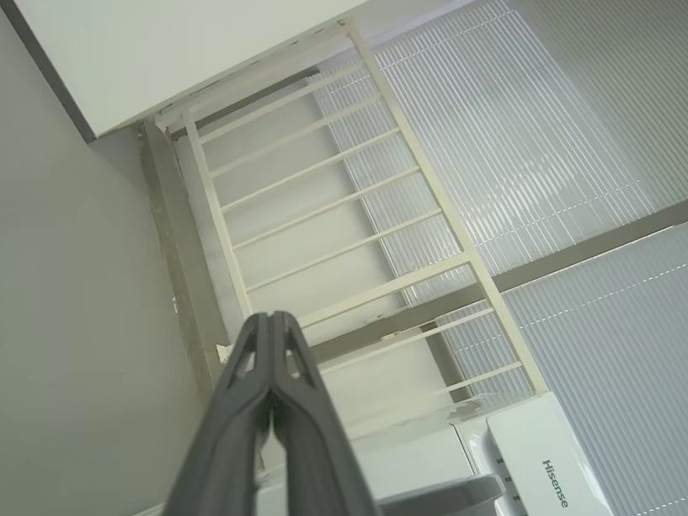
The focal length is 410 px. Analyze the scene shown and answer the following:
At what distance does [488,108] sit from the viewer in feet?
5.659

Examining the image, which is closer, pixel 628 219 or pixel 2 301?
pixel 2 301

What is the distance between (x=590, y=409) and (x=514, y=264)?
0.512 metres

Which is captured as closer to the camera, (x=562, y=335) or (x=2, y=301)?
(x=2, y=301)

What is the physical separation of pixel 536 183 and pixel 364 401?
1.009 m

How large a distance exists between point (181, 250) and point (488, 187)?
3.940 ft

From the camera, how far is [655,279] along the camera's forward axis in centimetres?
145.6

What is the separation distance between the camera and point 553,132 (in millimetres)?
1659

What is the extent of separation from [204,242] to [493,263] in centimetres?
112.7

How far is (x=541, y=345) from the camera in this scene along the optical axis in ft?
4.662

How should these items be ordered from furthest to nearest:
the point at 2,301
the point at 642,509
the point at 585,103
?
the point at 585,103 → the point at 642,509 → the point at 2,301

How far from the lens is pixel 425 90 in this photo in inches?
70.36

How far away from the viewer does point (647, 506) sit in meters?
1.246

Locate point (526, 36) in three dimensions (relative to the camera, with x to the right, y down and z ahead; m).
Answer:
(0.732, -0.892, 1.793)

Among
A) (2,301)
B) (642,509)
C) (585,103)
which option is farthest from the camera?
(585,103)

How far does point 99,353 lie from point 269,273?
0.682 meters

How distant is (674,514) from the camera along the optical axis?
123.2 centimetres

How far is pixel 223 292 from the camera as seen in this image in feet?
5.279

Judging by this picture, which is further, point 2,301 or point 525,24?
point 525,24

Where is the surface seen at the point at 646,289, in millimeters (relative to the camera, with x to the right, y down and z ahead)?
(978, 108, 1446)

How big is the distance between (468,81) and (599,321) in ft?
3.406

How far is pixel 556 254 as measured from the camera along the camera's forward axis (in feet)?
4.932

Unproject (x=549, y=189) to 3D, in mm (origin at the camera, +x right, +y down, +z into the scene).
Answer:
(734, -241, 1595)
